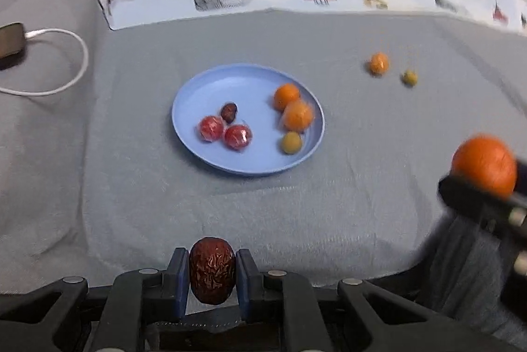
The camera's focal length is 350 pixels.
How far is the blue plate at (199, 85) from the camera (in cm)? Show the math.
Physical span ≈ 20.2 cm
Opposite edges: (174, 101), (322, 139)
Apparent span = √((322 - 174)² + (139 - 101)²) = 153 px
Depth = focal length · physical span / apparent span = 350 · 20.2 / 153 = 46.2 cm
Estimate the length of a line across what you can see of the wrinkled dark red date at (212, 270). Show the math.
Physical span ≈ 2.8 cm
Opposite edges: (212, 237), (212, 305)
Apparent span = 305 - 237 = 68 px
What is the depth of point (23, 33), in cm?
33.3
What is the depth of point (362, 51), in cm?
56.6
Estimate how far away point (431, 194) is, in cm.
38.8
